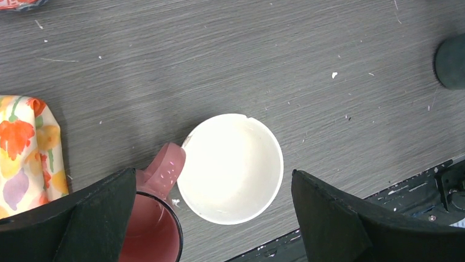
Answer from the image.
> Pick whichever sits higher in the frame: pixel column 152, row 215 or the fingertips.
the fingertips
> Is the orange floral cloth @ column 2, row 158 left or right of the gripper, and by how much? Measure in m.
0.188 m left
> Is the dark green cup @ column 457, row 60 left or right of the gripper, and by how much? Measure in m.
0.354 m right
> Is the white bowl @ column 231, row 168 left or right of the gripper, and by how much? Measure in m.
0.019 m right
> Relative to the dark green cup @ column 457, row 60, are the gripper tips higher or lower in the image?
lower
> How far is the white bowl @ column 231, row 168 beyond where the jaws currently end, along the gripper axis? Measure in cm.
10.1 cm
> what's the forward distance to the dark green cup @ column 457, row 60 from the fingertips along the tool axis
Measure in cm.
25.4 cm
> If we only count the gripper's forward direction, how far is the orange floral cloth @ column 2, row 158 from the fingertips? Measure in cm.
5.5 cm
